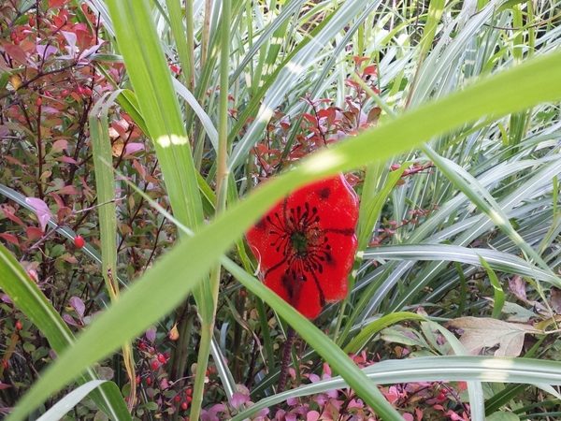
The straight-line distance between the pink-tinged leaf seen at (40,210) and the green grass blade seen at (496,289) is 36 centimetres.
Edge to edge, the red glass flower ornament spans 8 centimetres.
